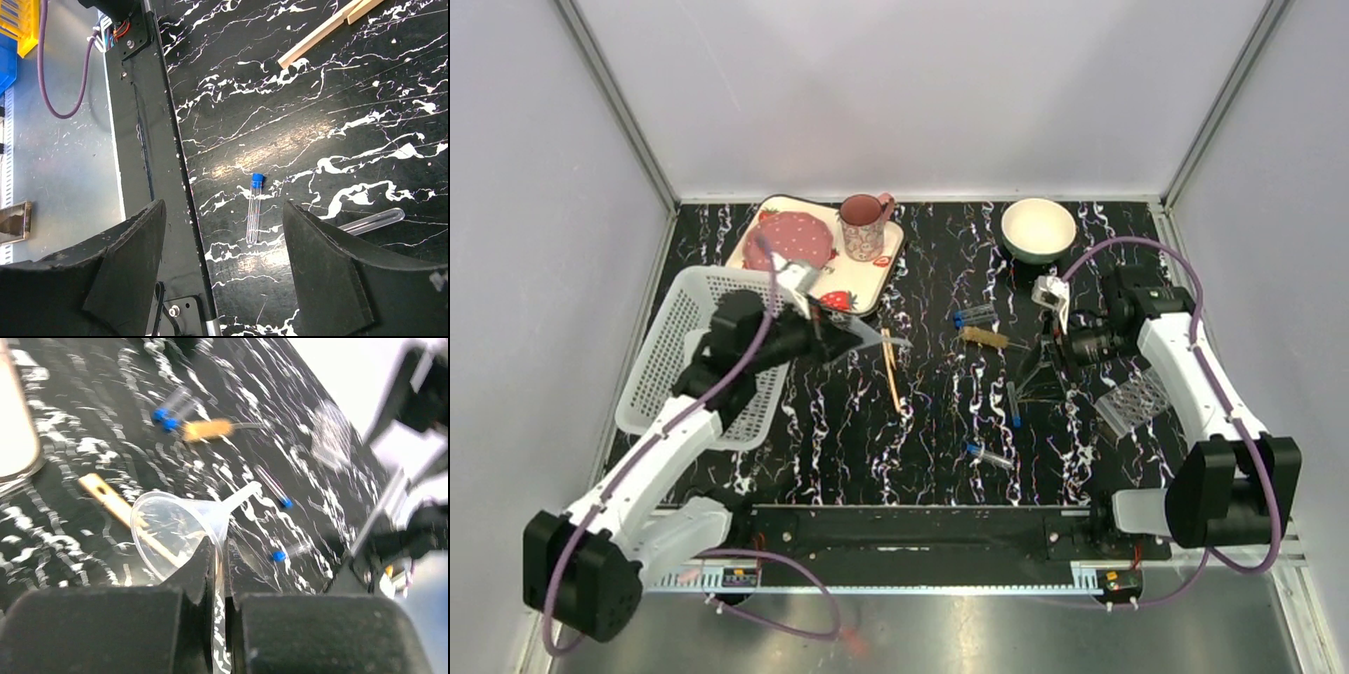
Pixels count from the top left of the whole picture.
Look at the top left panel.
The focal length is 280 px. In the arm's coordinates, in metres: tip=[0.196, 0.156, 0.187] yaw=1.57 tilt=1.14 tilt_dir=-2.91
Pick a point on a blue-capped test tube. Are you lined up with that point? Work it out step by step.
Blue-capped test tube: pixel (254, 209)
Spot straight below the gripper: (298, 218)
Gap right in the image ~ -0.053 m
Gap up in the image ~ 0.012 m
Image right, in the arm's axes = (cos(yaw), sin(yaw)) = (cos(1.57), sin(1.57)) = (0.001, 1.000)
Image up, in the arm's axes = (-sin(yaw), cos(yaw)) = (-1.000, 0.001)
Move = gap right * image right + gap up * image up = -0.053 * (0.001, 1.000) + 0.012 * (-1.000, 0.001) = (-0.012, -0.053) m
Goal = tip + move = (0.196, 0.156) + (-0.012, -0.053) = (0.184, 0.103) m
Distance to move = sqrt((-0.012)**2 + (-0.053)**2) = 0.054 m
Lined up (within 0.02 m)? 0.054 >= 0.02, so no
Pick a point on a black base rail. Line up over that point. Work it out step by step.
Black base rail: pixel (151, 140)
Spot straight below the gripper: (298, 218)
Gap right in the image ~ -0.222 m
Gap up in the image ~ 0.127 m
Image right, in the arm's axes = (cos(yaw), sin(yaw)) = (cos(1.57), sin(1.57)) = (0.001, 1.000)
Image up, in the arm's axes = (-sin(yaw), cos(yaw)) = (-1.000, 0.001)
Move = gap right * image right + gap up * image up = -0.222 * (0.001, 1.000) + 0.127 * (-1.000, 0.001) = (-0.127, -0.222) m
Goal = tip + move = (0.196, 0.156) + (-0.127, -0.222) = (0.069, -0.066) m
Distance to move = sqrt((-0.127)**2 + (-0.222)**2) = 0.256 m
Already lined up (within 0.02 m)? 0.256 >= 0.02, so no
